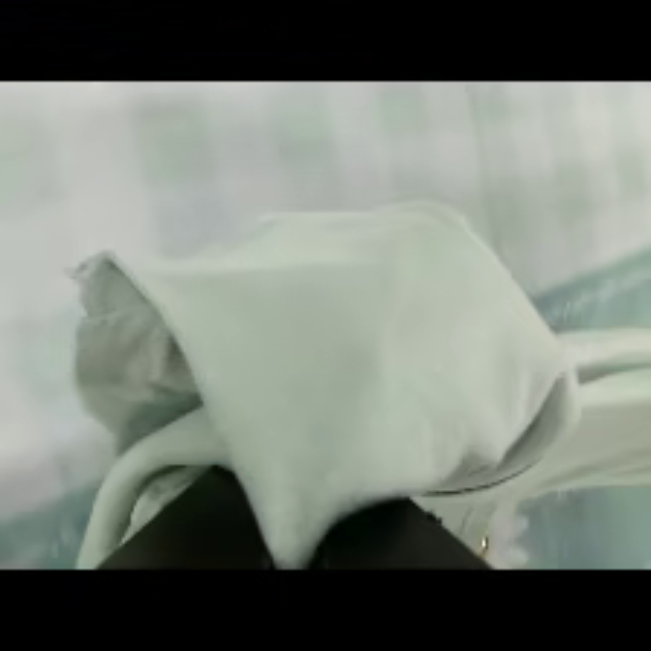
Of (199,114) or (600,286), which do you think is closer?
(199,114)

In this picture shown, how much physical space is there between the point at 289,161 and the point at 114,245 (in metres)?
0.108

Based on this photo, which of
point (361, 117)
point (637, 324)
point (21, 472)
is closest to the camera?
point (21, 472)

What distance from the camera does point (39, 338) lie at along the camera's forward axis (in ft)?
0.990

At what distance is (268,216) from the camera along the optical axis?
1.202 ft

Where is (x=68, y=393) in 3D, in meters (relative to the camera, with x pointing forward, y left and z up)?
(0.309, 0.104, -0.025)

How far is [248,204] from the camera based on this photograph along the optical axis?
14.17 inches

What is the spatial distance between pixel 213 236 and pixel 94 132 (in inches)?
2.89

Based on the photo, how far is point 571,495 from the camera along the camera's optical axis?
1.669 ft

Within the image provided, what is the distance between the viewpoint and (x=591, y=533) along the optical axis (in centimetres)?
52.1

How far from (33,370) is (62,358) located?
0.013 meters

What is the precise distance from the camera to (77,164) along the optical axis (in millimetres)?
312

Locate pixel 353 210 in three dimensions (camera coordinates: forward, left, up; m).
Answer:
(0.397, -0.028, 0.072)

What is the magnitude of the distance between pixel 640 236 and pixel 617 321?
7.4 cm

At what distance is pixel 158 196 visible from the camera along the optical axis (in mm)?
333

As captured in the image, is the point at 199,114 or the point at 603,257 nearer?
the point at 199,114

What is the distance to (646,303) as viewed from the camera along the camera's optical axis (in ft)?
1.842

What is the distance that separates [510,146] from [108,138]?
276mm

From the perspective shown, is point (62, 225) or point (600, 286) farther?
point (600, 286)

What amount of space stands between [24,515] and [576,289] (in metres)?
0.399

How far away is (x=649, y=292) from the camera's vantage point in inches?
22.20

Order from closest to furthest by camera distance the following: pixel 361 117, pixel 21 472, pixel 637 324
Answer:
1. pixel 21 472
2. pixel 361 117
3. pixel 637 324

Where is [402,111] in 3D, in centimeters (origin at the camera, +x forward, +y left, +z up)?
(41.9, -5.9, 13.5)
